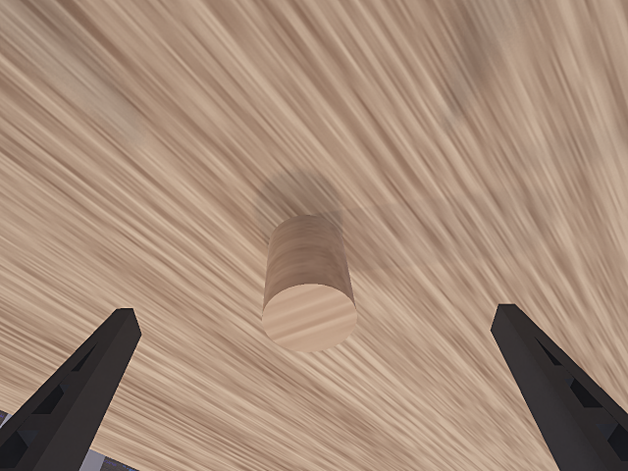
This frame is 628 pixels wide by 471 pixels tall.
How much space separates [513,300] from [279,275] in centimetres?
13.4

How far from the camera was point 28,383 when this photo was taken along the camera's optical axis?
0.222 metres

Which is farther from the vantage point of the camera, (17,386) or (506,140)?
(17,386)

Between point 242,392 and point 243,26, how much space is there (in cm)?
19.6

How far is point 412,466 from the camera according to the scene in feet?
0.966

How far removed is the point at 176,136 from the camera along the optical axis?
0.148m

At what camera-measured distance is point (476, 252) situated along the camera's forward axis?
0.185 m

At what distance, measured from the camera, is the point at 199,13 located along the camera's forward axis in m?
0.126

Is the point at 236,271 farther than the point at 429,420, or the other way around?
the point at 429,420

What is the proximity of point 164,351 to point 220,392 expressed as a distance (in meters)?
0.046

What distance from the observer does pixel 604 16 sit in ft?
0.432

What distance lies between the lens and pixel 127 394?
0.232 meters

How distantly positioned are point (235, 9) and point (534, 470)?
372 millimetres

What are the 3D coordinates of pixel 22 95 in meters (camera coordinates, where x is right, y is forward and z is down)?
(-0.103, 0.137, -0.049)

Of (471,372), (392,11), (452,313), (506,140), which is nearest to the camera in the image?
(392,11)

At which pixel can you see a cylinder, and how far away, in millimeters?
(307,286), 131 millimeters

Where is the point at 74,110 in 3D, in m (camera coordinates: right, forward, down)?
(-0.086, 0.141, -0.045)

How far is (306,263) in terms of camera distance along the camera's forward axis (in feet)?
0.461
